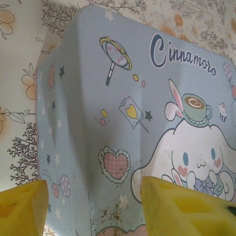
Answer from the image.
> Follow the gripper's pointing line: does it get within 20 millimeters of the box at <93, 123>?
no
